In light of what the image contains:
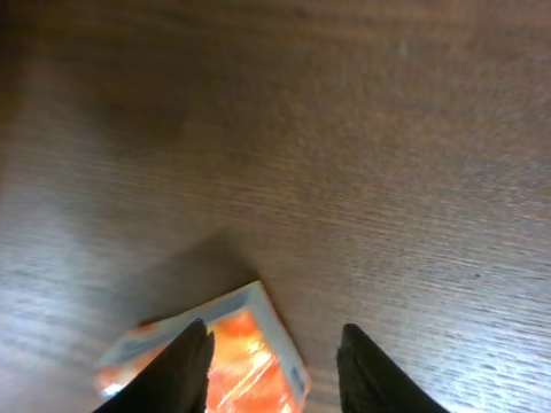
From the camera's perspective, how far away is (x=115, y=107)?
6.08 inches

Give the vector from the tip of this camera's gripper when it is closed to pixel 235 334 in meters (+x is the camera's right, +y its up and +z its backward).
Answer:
(-0.013, -0.012, -0.040)

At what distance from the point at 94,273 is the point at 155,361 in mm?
121

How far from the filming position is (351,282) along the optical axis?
0.504ft

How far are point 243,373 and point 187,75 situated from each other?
4.57 inches

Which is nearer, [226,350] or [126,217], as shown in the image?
[226,350]

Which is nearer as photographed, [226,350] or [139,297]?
[226,350]

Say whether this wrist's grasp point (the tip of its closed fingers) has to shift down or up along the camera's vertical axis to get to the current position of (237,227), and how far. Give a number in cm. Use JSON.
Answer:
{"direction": "up", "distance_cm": 2.6}

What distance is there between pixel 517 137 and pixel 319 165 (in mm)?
70

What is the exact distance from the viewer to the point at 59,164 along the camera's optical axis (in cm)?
16.5

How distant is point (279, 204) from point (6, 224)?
134mm

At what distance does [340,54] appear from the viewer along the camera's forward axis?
135 millimetres

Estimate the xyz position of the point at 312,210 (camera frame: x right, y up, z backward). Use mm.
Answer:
(15, -2, -150)

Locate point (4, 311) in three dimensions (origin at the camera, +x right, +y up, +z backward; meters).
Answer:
(-0.140, -0.054, -0.189)

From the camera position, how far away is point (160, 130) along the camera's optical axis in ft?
0.503

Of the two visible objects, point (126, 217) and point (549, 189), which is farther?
point (126, 217)

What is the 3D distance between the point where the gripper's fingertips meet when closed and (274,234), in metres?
0.064

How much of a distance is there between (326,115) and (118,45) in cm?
8.8

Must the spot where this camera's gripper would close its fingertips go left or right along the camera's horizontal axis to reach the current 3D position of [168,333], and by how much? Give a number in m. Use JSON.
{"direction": "left", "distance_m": 0.046}

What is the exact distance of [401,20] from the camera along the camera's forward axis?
0.129 metres

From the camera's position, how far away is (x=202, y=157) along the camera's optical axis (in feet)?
0.501

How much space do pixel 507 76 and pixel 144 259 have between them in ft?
0.528

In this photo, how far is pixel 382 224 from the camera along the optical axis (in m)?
0.146

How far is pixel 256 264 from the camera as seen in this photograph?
159 millimetres

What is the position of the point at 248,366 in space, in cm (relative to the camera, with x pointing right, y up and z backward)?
(-1.0, -5.9, -13.7)
